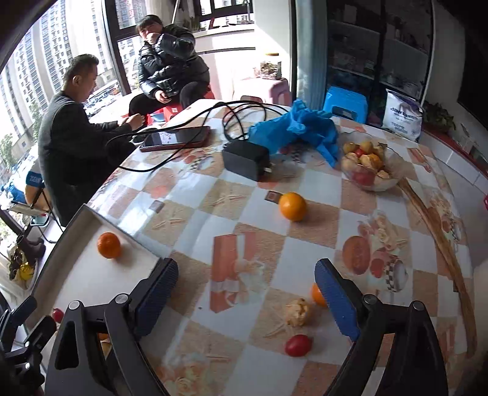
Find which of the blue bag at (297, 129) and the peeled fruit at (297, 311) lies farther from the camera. the blue bag
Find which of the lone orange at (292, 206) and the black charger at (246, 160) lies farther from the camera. the black charger
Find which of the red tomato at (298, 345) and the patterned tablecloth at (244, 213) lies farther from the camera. the patterned tablecloth
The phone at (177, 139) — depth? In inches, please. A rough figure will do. 14 in
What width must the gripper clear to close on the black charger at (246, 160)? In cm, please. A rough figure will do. 7 cm
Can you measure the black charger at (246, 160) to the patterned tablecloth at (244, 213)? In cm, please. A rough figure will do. 7 cm
